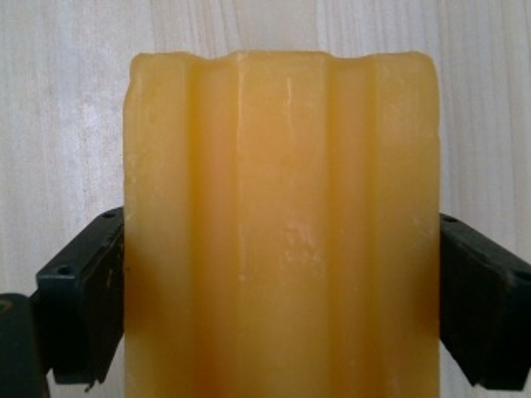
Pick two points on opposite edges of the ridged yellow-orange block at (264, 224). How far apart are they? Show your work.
Actual size ≈ 6.7 cm
Edge pixels: (125, 224), (438, 224)
Size in pixels = 438 - 125 = 313 px
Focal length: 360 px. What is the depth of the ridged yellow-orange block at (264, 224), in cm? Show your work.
Distance = focal length × actual size / size in pixels = 360 × 6.7 / 313 = 7.7 cm
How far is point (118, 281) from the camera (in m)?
0.078
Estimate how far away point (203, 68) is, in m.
0.077
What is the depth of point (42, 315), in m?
0.066
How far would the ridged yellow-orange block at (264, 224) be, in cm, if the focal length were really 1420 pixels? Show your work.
Distance = focal length × actual size / size in pixels = 1420 × 6.7 / 313 = 30.4 cm
